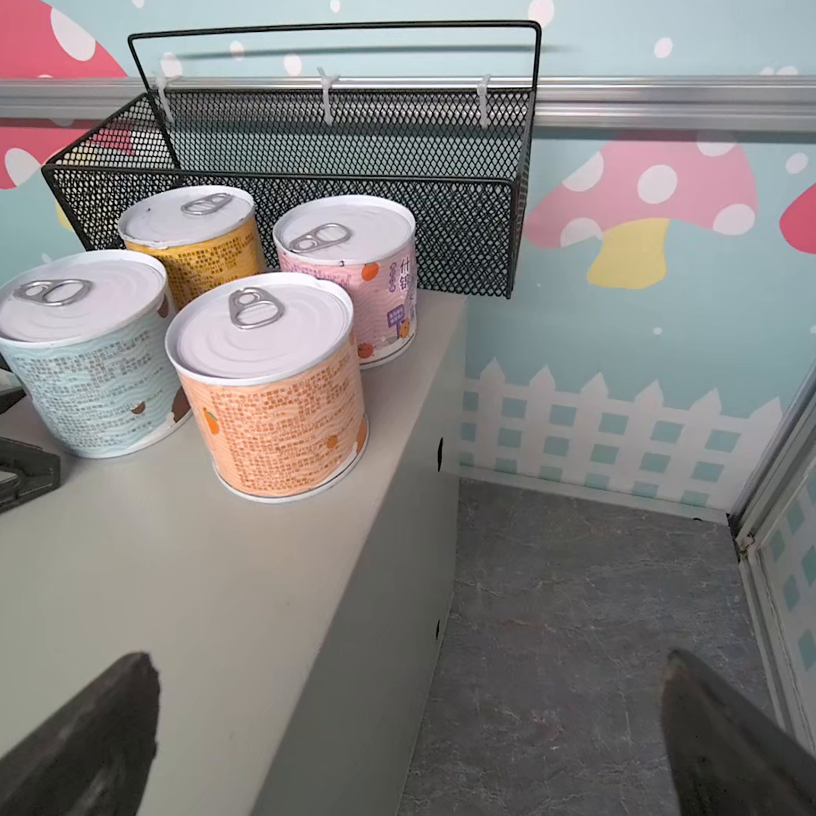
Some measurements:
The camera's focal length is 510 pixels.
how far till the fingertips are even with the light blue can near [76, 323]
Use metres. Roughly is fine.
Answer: 0.15
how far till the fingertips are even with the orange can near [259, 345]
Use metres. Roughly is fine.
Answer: 0.13
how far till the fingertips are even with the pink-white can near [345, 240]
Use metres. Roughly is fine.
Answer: 0.20
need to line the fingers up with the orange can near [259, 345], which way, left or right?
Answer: left
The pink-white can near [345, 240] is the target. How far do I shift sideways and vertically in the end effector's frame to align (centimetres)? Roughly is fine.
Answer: left by 3 / up by 4
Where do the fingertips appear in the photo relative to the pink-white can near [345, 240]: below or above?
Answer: below
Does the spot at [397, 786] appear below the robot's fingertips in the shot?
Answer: yes
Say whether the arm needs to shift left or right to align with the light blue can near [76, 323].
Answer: left
